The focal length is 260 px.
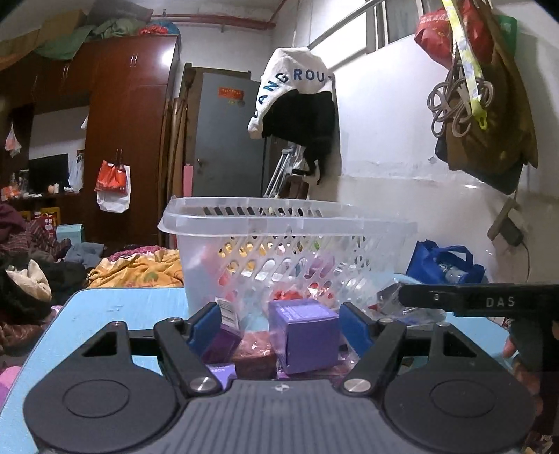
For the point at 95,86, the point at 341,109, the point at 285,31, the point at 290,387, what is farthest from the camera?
the point at 285,31

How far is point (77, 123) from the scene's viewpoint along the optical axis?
198.1 centimetres

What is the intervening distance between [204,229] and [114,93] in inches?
101.81

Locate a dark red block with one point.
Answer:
(253, 353)

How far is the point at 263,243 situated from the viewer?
0.22 metres

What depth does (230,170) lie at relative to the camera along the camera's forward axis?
8.800ft

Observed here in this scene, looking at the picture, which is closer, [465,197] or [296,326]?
[296,326]

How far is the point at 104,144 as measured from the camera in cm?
187.3

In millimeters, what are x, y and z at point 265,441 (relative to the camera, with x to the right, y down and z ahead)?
(-3, 40, 43)

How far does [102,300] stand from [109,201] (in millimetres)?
2195

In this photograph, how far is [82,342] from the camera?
0.20 metres

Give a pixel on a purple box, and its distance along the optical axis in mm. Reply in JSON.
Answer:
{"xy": [304, 335], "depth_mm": 152}

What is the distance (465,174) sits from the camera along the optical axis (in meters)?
0.66

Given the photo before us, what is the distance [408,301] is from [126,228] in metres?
2.50

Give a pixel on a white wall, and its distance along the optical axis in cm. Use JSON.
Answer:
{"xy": [401, 195], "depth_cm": 95.6}

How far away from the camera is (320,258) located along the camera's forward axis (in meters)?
0.25

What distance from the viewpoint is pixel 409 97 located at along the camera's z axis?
33.20 inches

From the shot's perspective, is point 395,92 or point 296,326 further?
point 395,92

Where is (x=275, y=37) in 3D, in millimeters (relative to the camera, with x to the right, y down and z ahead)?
(-40, -2512, 2346)

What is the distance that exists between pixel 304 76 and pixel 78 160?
2440 mm

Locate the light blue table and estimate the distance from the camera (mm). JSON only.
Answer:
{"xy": [115, 307], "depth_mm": 279}

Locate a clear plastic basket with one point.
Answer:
[279, 238]
